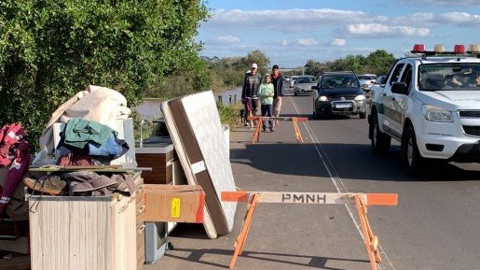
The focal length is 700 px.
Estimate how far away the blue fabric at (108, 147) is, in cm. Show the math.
Opposite edges: (88, 154), (127, 143)
Actual size ≈ 34.3 cm
Size in the image = √((127 − 88)² + (154 − 143)²) = 41 px
Depth = focal length × actual size ÷ size in the image = 700 × 34.3 ÷ 41 = 585.6 cm
